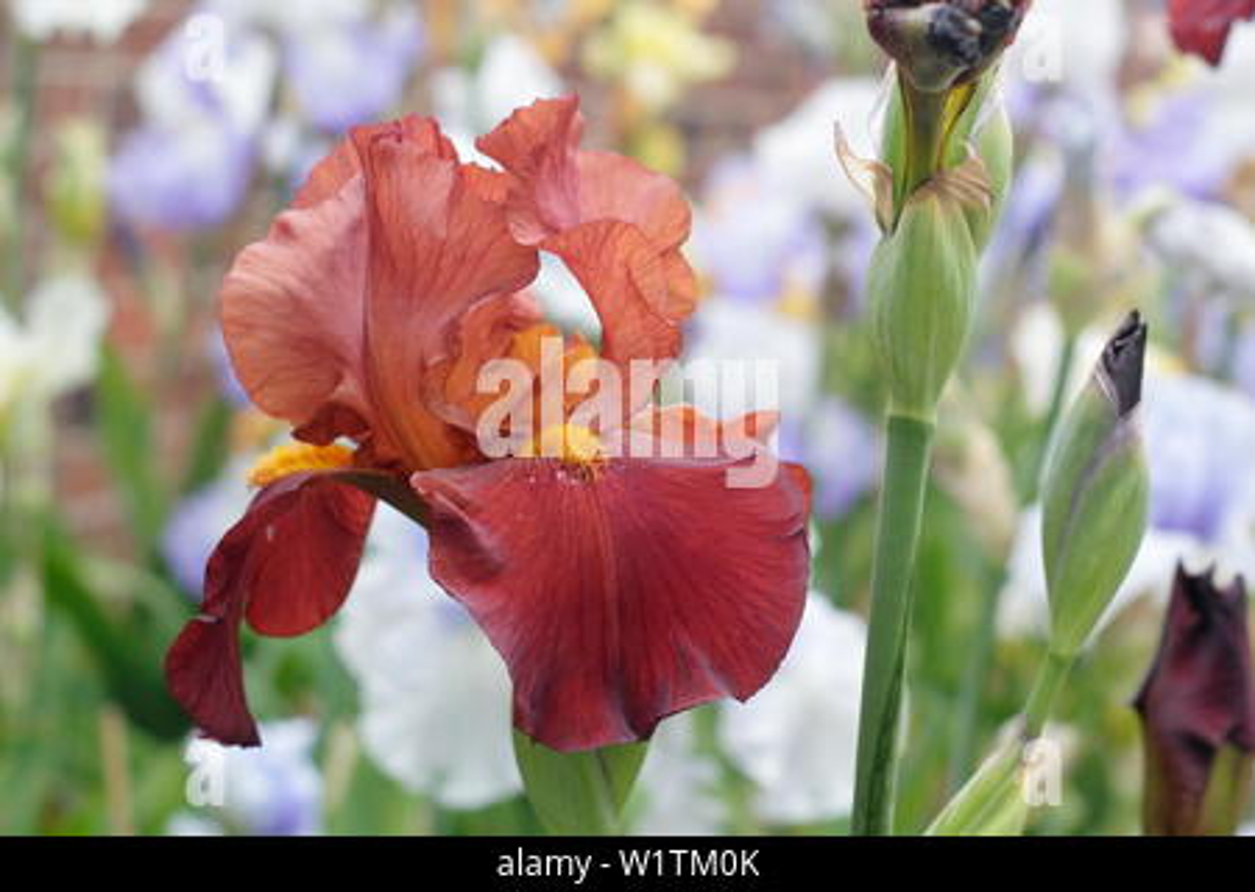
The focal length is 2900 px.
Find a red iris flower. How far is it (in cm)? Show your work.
Location: (408, 416)
Edges: (313, 171), (676, 706)
Span in pixels = sqrt((676 - 313)^2 + (706 - 171)^2) = 647 px
Actual span ≈ 11.9 cm
Depth = focal length * actual span / span in pixels = 2900 * 11.9 / 647 = 53.3 cm
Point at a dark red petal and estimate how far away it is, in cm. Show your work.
Location: (620, 586)
Edges: (430, 558), (801, 609)
Span in pixels = sqrt((801 - 430)^2 + (609 - 558)^2) = 374 px
Actual span ≈ 6.5 cm
Depth = focal length * actual span / span in pixels = 2900 * 6.5 / 374 = 50.4 cm
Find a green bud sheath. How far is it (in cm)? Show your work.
Location: (1094, 491)
Edges: (1066, 656), (1130, 316)
Span in pixels = sqrt((1130 - 1066)^2 + (656 - 316)^2) = 346 px
Actual span ≈ 6.7 cm
Depth = focal length * actual span / span in pixels = 2900 * 6.7 / 346 = 56.2 cm
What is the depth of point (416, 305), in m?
0.54
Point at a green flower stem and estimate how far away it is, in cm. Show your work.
Location: (888, 623)
Edges: (871, 834), (910, 422)
Span in pixels = sqrt((910 - 871)^2 + (834 - 422)^2) = 414 px
Actual span ≈ 7.8 cm
Depth = focal length * actual span / span in pixels = 2900 * 7.8 / 414 = 54.6 cm
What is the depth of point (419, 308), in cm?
53.8
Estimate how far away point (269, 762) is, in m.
0.79
